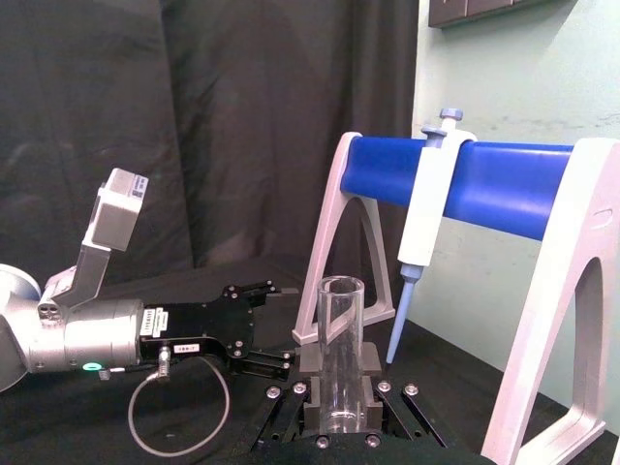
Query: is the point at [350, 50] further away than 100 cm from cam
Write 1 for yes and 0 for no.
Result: 0
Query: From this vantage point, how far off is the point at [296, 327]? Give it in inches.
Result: 21
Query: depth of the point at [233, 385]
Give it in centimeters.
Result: 43
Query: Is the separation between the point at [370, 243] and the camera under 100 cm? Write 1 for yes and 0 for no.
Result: 1
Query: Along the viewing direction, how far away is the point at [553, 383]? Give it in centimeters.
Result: 71
